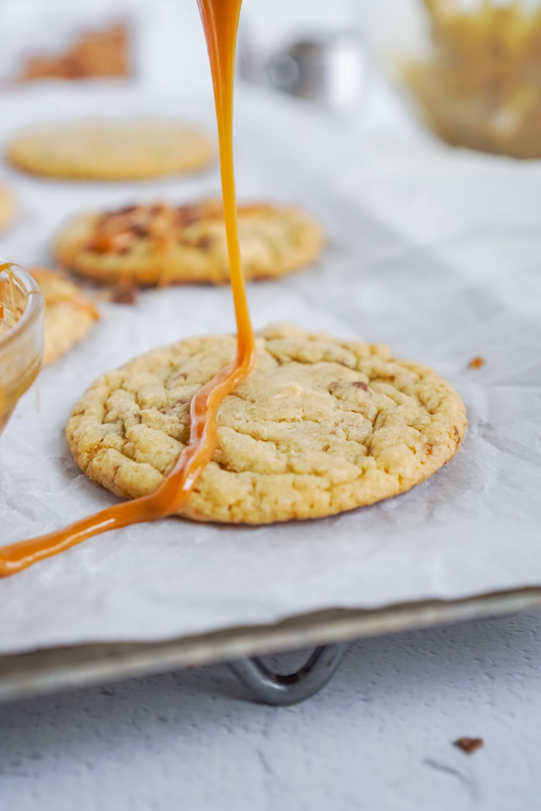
In this image, the depth of the pale cookie seen at (271, 425) is roughly 0.285 meters.
As the crow flies, the pale cookie seen at (271, 425) to the blurred cookie in background seen at (185, 243) is 0.122 meters.
As the crow flies, the spot at pixel (277, 615) to the spot at pixel (445, 243) is 0.191 meters.
Depth comparison of the spot at pixel (135, 287) and the spot at pixel (277, 615): the farther is the spot at pixel (135, 287).
The scene depth at the blurred cookie in background seen at (185, 243) is 0.392 meters.
From the lens, the spot at pixel (445, 243) is about 0.401 meters away.
Straight-line distance, the spot at pixel (454, 312) to the spot at pixel (135, 287): 0.094 meters.
